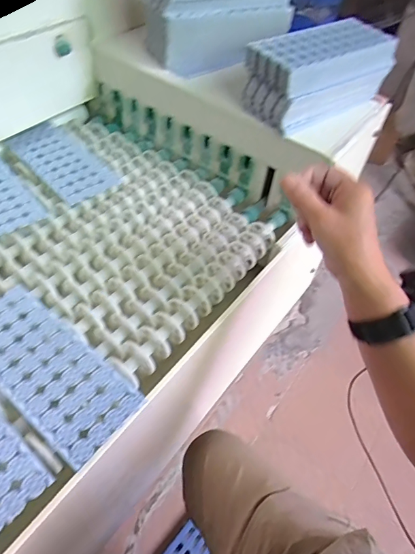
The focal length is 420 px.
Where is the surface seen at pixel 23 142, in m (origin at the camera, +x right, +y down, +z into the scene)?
(-0.269, -0.197, 0.616)

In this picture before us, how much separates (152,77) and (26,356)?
1.378ft

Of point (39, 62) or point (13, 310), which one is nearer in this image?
point (13, 310)

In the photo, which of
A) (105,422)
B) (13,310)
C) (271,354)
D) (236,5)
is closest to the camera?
(105,422)

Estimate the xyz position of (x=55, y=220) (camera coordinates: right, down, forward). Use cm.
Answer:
(-18.9, -7.0, 52.2)

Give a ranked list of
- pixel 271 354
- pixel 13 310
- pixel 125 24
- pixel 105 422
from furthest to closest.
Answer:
pixel 271 354
pixel 125 24
pixel 13 310
pixel 105 422

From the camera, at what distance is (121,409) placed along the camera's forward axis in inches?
14.61

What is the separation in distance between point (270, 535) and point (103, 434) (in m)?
0.261

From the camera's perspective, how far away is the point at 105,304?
1.498 feet

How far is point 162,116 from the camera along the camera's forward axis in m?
0.630

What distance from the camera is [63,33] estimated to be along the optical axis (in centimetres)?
58.9

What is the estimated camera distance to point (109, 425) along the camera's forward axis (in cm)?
36.1

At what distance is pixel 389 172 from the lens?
8.180 ft

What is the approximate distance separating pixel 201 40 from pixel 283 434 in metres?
1.153

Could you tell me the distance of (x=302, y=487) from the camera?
4.266 ft

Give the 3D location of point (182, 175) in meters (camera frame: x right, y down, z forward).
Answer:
(-0.036, -0.149, 0.619)

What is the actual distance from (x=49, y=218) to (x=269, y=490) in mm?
458

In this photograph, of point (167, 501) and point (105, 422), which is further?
point (167, 501)

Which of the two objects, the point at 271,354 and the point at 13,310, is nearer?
the point at 13,310

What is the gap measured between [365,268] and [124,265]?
269 mm

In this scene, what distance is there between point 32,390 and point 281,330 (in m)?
1.269

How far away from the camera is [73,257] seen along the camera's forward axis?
495 millimetres

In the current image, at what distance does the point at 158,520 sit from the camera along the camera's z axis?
110.1cm
